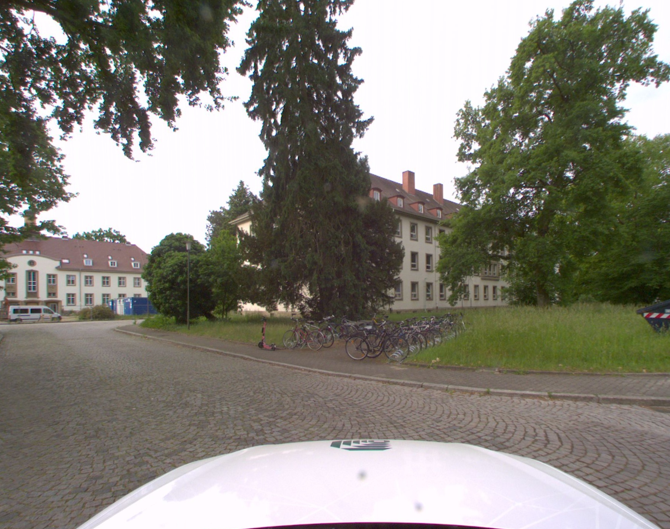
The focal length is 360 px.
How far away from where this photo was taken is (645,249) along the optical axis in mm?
32179

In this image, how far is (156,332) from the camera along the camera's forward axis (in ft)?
81.9

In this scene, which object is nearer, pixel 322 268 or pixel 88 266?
pixel 322 268

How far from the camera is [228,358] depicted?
39.4ft

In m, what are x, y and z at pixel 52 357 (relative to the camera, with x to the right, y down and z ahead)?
(-9.94, 3.28, 13.14)

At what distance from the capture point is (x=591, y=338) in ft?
31.0

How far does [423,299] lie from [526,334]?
3460 cm

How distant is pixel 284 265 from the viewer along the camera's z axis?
18826mm

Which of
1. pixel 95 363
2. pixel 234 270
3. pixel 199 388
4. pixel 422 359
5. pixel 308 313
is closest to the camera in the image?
pixel 199 388

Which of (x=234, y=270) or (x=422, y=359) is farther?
(x=234, y=270)

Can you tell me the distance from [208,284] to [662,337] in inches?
907

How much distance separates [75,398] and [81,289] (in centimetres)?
8545

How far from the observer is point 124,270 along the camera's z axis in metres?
82.9

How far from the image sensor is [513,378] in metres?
7.12

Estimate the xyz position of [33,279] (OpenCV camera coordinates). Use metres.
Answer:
(-57.91, 3.22, 73.31)

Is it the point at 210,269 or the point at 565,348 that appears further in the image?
the point at 210,269

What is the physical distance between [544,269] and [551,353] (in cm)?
1911

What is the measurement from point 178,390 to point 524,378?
6.94 meters

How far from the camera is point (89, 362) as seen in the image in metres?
11.2

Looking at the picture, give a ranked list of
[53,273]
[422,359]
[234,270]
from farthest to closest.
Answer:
[53,273] → [234,270] → [422,359]

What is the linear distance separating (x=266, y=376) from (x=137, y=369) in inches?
162

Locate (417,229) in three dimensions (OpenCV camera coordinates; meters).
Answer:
(9.94, -4.07, 43.43)

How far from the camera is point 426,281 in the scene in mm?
43797
